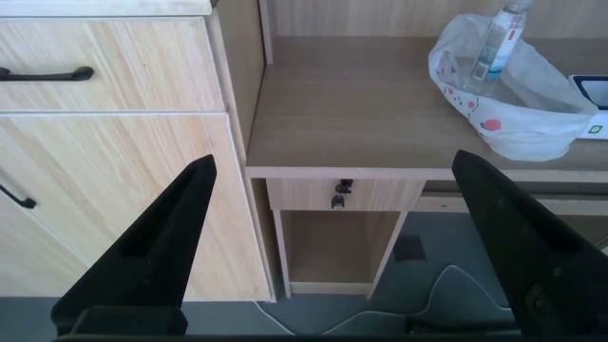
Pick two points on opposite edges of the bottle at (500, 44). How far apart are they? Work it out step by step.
Real size: about 5.6 cm
Edges: (485, 37), (512, 50)
Apparent size = sqrt((512 - 485)^2 + (50 - 37)^2) = 30 px
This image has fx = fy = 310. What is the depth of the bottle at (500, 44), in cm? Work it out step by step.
Depth = focal length * real size / apparent size = 310 * 5.6 / 30 = 57.9 cm
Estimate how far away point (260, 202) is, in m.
0.67
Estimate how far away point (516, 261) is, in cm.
9.1
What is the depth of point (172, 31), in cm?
35.8
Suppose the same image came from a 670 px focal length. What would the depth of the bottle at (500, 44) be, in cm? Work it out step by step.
Depth = focal length * real size / apparent size = 670 * 5.6 / 30 = 125.1 cm
